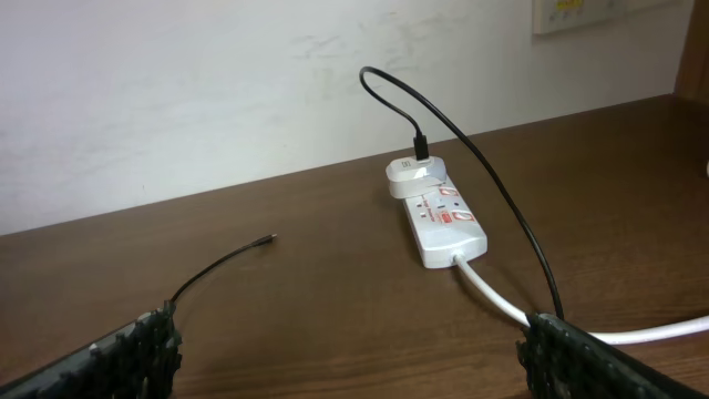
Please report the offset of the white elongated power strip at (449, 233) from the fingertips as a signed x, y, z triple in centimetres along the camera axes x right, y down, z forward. 9.7, -0.1, 25.9
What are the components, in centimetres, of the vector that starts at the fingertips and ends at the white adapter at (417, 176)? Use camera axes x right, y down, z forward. 7.6, -6.0, 32.3
